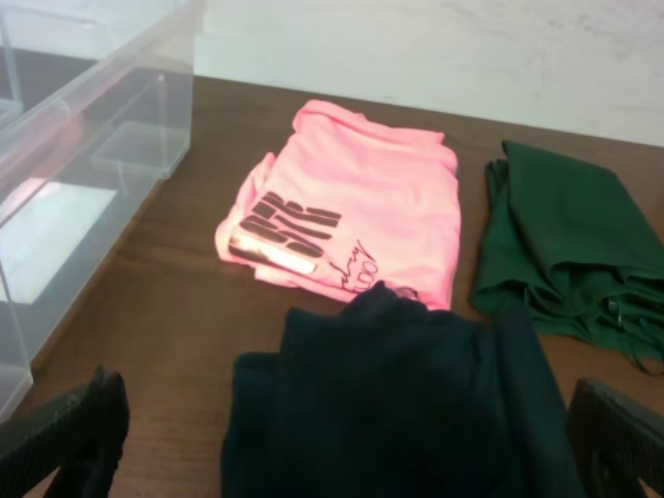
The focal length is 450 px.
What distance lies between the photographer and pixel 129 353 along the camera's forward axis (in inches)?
10.50

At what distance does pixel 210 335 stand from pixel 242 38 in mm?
416

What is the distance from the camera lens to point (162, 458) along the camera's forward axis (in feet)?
0.739

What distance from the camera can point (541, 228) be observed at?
0.345 m

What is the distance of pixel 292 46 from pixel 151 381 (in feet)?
1.469

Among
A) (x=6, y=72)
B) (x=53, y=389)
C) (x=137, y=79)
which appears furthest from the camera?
(x=6, y=72)

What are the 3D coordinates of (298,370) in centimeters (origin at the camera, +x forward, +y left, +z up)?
(24.8, 1.8, -6.7)

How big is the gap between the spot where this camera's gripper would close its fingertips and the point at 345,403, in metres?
0.151

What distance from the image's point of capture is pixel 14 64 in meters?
0.453

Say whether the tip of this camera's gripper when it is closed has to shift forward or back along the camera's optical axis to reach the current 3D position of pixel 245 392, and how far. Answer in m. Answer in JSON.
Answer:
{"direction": "forward", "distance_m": 0.151}

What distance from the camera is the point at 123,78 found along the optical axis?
0.873 feet

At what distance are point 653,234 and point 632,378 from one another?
0.572 feet

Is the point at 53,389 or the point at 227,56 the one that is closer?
the point at 53,389

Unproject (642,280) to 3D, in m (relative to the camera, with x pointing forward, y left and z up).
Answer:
(0.302, -0.216, -0.022)

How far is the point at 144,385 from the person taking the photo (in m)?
0.253

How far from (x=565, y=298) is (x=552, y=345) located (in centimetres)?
3.8

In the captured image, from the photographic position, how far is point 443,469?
22.1 cm

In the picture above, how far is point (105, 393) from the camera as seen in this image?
0.293 ft

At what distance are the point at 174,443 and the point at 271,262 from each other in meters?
0.130

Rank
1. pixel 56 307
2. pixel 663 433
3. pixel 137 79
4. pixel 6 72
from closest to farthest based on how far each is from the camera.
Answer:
pixel 663 433, pixel 56 307, pixel 137 79, pixel 6 72

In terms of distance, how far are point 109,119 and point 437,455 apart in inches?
10.34

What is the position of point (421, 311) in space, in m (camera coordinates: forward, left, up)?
(0.294, -0.059, -0.041)

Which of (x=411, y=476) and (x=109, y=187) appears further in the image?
(x=109, y=187)

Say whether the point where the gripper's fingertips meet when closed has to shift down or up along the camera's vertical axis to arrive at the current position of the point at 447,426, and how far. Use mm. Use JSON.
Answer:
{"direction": "down", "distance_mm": 60}

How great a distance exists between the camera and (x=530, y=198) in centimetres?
39.2

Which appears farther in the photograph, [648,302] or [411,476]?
[648,302]

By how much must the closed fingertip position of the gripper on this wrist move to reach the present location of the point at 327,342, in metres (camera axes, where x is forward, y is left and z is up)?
(0.165, 0.005, -0.020)
